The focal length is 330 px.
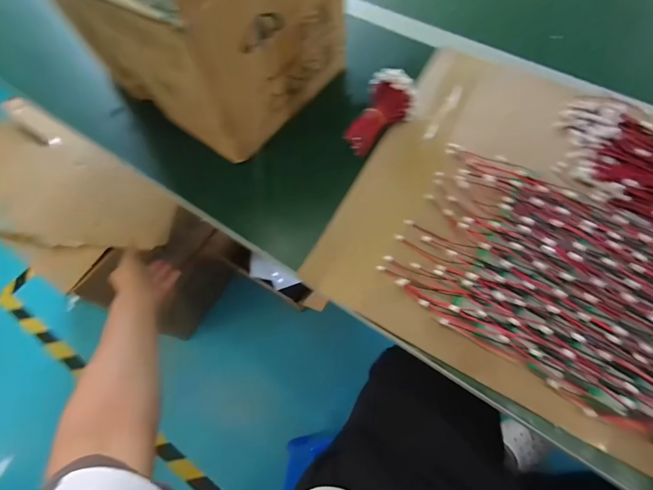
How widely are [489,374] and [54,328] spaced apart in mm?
1365

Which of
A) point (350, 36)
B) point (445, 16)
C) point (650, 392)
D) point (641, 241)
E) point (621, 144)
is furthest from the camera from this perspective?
point (445, 16)

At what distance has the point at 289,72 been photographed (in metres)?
0.389

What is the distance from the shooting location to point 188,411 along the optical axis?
1045 mm

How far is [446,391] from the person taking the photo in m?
0.414

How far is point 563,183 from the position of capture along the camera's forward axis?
37.8cm

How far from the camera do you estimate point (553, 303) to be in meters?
0.318

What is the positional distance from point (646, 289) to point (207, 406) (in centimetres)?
113.3

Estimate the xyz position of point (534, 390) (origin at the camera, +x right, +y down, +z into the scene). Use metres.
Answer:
(0.196, 0.137, 0.312)

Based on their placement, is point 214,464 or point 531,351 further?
point 214,464

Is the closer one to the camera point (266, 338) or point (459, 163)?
point (459, 163)

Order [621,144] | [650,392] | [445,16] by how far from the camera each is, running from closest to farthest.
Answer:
[650,392] → [621,144] → [445,16]

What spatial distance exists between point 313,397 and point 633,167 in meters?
1.060

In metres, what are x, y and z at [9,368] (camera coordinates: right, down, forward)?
(-1.346, 0.525, 1.404)

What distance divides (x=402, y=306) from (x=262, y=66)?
291 mm

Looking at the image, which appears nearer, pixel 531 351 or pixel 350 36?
pixel 531 351

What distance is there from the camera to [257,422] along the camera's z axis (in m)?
1.118

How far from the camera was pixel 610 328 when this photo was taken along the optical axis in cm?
30.6

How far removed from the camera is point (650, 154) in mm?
370

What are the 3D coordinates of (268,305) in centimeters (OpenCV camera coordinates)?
(-20.5, 21.6, 117.9)

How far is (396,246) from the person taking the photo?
1.213ft

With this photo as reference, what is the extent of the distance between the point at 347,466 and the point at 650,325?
1.141 feet

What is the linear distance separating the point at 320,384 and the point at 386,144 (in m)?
0.959
